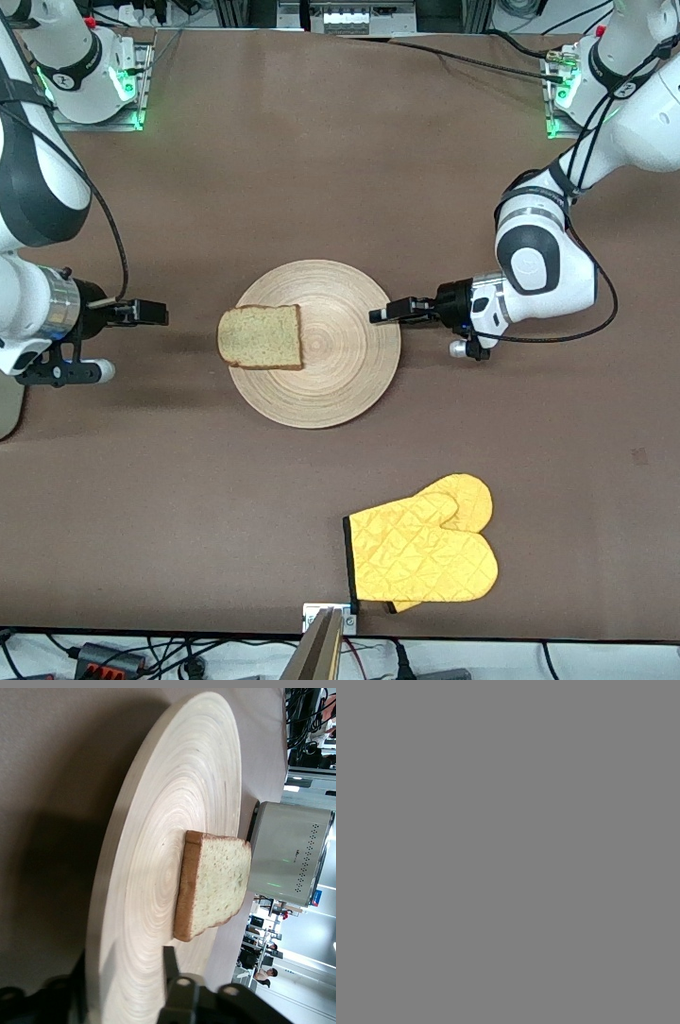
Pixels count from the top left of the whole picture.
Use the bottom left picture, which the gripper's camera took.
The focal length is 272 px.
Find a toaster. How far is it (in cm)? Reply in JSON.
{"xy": [289, 853], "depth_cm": 65.3}
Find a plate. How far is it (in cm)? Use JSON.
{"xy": [153, 828], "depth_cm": 19.1}
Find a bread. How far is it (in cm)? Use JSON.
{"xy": [216, 880], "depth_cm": 31.2}
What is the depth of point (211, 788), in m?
0.276
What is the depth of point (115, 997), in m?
0.160
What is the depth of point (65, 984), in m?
0.117
